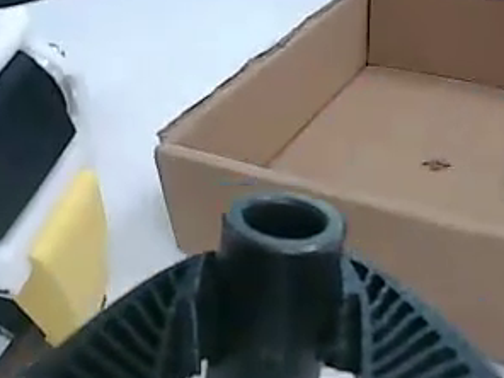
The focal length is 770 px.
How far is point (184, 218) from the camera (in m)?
0.235
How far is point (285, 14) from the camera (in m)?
0.411
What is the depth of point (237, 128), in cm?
25.9
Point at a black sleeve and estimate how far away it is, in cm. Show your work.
Location: (271, 337)
Edges: (207, 313), (341, 322)
Size in pixels = sqrt((341 - 207)^2 + (322 - 313)^2) = 134 px
Real size: about 2.1 cm
Distance = focal length * real size / size in pixels = 770 * 2.1 / 134 = 12.1 cm
